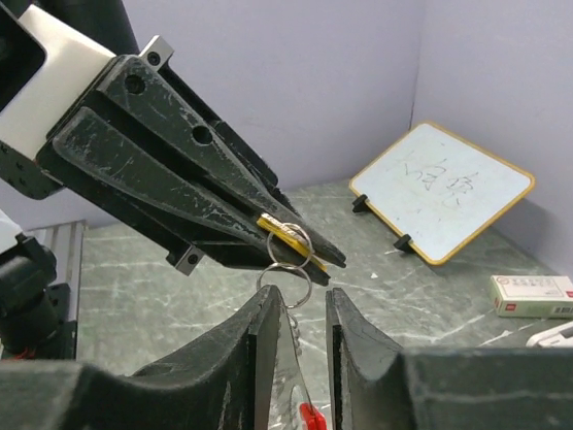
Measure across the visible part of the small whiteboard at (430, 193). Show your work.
Real size ~ 21.1 cm
Opposite edges: (391, 227), (482, 150)
Apparent size = sqrt((482 - 391)**2 + (227 - 150)**2) = 119 px
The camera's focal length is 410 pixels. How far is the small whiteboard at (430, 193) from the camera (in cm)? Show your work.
Distance from the camera = focal length * real size / apparent size = 410 * 21.1 / 119 = 72.7 cm
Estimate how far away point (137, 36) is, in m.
0.639
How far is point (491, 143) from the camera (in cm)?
75.2
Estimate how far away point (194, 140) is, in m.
0.174
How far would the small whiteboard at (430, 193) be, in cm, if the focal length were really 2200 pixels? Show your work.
Distance from the camera = focal length * real size / apparent size = 2200 * 21.1 / 119 = 390.1 cm
